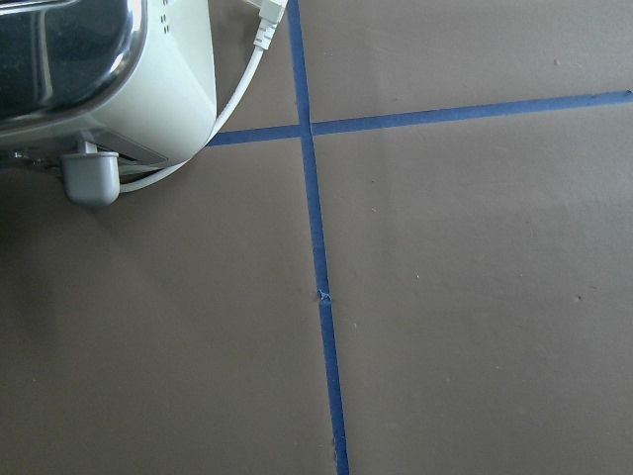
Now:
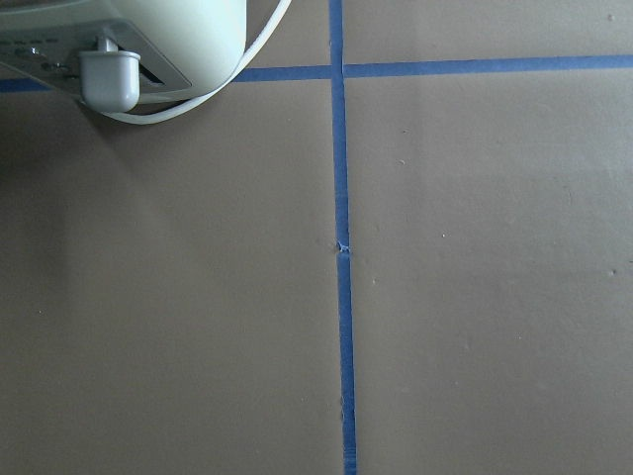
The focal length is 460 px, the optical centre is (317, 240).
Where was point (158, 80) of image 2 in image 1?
[135, 159]
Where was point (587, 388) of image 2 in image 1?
[564, 409]
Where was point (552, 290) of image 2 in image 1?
[523, 320]
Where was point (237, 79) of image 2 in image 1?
[211, 143]
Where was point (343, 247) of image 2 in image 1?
[324, 295]
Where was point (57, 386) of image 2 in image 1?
[56, 451]
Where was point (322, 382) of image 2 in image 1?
[314, 425]
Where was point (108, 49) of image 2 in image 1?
[88, 151]
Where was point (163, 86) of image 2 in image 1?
[140, 162]
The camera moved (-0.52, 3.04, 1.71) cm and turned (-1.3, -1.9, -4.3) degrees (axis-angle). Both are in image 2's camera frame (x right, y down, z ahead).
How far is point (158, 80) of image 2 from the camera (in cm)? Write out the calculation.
Match in image 1: (135, 159)
Lens distortion: small
Corrected for the turn = (135, 159) rotated by (1.3, 1.9, 4.3) degrees = (159, 136)
Parallax in y = 136 − 80 = 56 px
Pixels from centre = 136 − 240 = -104 px
Depth = (focal length × move down − pixels from centre × move ahead) / parallax = (460 × 3.04 − (-104) × 1.71) / 56 = (1398.4 − (-177.84)) / 56 = 1576.24 / 56 = 28.1 cm
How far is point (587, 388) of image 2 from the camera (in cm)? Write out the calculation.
Match in image 1: (564, 409)
Lens distortion: small
Corrected for the turn = (564, 409) rotated by (1.3, 1.9, 4.3) degrees = (569, 419)
Parallax in y = 419 − 388 = 31 px
Pixels from centre = 419 − 240 = 179 px
Depth = (focal length × move down − pixels from centre × move ahead) / parallax = (460 × 3.04 − 179 × 1.71) / 31 = (1398.4 − 306.09) / 31 = 1092.31 / 31 = 35.2 cm
